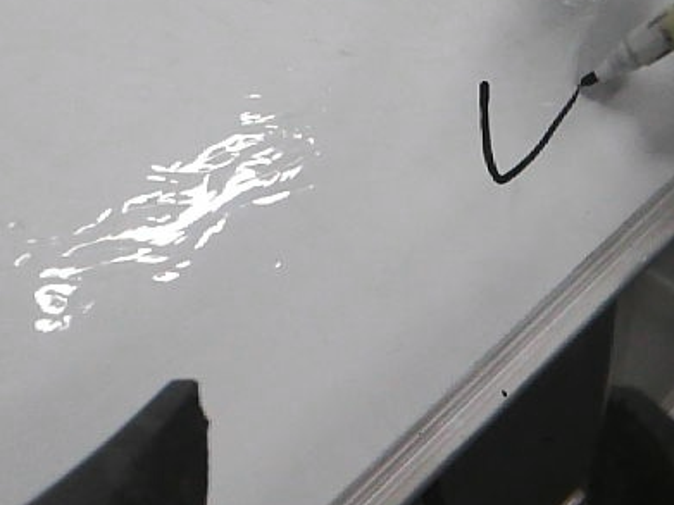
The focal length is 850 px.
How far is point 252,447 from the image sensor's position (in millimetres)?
279

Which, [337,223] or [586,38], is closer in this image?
[337,223]

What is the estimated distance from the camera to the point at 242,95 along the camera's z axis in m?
0.28

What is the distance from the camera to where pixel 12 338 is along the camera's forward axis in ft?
0.82

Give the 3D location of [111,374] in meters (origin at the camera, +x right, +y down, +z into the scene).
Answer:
(-0.066, 0.036, 0.261)

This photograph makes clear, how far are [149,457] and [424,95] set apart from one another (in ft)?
0.76

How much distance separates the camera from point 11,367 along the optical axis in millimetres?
250

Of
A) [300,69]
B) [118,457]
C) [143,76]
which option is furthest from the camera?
[300,69]

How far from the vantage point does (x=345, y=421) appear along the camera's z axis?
0.958 ft

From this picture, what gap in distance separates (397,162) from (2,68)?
0.13m

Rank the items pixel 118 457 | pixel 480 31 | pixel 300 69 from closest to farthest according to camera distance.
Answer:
pixel 118 457
pixel 300 69
pixel 480 31

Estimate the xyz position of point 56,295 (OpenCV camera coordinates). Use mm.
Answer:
(-80, 12, 254)

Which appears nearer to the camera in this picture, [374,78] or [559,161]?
[374,78]

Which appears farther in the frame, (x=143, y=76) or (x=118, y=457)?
(x=143, y=76)

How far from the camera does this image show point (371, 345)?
11.64 inches

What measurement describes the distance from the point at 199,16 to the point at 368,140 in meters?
0.07

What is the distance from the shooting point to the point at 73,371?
0.26 meters

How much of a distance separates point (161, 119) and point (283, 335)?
7.9 cm

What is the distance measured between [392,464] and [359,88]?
0.427ft

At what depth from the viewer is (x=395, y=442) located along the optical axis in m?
0.30

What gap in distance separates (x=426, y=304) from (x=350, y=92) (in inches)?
3.15

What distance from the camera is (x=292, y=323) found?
0.28 metres

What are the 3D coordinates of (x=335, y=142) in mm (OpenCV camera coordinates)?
(-1, -38, 289)
